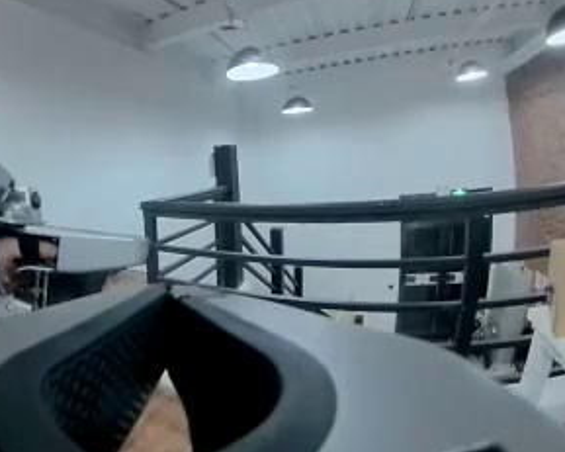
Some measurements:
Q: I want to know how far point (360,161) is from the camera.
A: 5.94 m.
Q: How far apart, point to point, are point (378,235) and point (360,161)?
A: 1.42 m.
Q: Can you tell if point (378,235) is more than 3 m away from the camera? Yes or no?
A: Yes.
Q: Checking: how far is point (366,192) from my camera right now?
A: 6.01 m.
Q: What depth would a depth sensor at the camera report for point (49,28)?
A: 1.59 m.
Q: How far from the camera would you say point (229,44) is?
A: 3.99 m.
